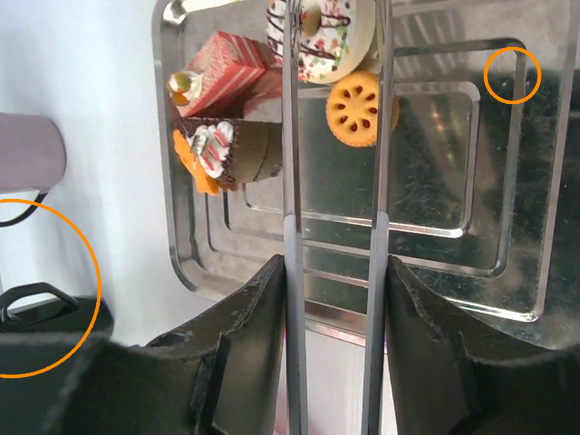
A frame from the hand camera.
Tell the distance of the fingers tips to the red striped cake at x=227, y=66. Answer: 17.5 centimeters
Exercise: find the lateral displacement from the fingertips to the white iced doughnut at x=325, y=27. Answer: 0.7 centimeters left
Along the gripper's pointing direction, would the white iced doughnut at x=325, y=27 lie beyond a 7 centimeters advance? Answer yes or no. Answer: yes
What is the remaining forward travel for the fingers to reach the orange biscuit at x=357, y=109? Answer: 12.4 centimeters
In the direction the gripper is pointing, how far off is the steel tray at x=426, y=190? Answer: 8.3 centimeters
